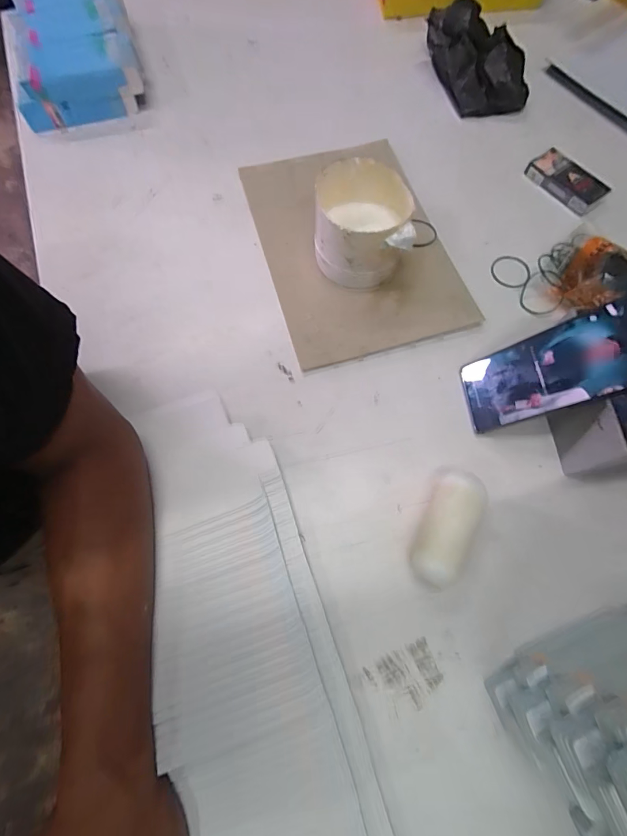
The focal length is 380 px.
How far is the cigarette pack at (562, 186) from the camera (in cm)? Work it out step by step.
Opposite edges: (535, 157), (596, 203)
Real span: about 9.9 cm
Apparent span = sqrt((596 - 535)^2 + (203 - 157)^2) = 76 px
Distance from the camera = focal length * real span / apparent span = 380 * 9.9 / 76 = 49.5 cm
